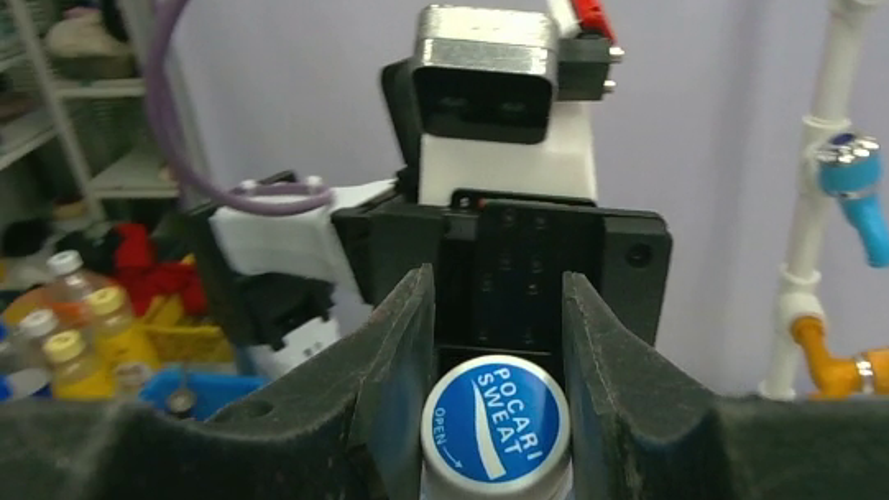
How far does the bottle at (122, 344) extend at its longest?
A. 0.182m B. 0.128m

B

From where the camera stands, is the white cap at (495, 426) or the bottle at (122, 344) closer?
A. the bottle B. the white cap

B

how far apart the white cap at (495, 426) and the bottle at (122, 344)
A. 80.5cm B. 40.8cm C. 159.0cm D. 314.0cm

A

